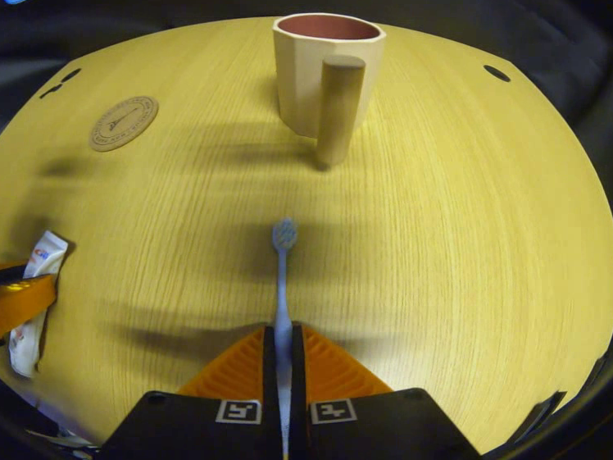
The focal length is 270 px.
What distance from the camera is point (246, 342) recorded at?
0.12m

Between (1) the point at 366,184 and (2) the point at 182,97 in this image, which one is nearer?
(1) the point at 366,184

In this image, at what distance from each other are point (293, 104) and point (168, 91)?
19.1 cm

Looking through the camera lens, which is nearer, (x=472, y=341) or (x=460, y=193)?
(x=472, y=341)

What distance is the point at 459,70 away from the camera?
299 mm

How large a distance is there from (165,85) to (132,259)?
260 mm

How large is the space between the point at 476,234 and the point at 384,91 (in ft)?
0.66

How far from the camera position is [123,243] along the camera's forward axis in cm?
18.0

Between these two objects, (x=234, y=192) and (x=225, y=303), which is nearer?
(x=225, y=303)

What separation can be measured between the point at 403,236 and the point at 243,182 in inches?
5.32

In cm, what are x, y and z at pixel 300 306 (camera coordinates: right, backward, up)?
(-0.3, -16.9, -5.8)

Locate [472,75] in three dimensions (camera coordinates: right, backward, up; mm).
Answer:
(287, -297, 278)

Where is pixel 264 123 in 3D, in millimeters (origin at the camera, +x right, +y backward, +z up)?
(-39, -231, 115)

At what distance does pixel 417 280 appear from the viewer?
17.9 cm

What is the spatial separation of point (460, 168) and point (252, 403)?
261 millimetres

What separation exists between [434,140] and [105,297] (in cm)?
34.4

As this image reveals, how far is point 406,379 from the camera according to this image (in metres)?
0.15

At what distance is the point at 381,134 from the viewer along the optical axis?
230 mm

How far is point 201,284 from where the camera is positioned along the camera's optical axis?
17.3 cm

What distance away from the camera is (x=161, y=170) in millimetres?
209

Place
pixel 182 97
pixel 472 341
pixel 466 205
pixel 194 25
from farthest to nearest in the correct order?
pixel 194 25 → pixel 182 97 → pixel 466 205 → pixel 472 341

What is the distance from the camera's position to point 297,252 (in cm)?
18.4

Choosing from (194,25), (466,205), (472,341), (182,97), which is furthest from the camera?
(194,25)
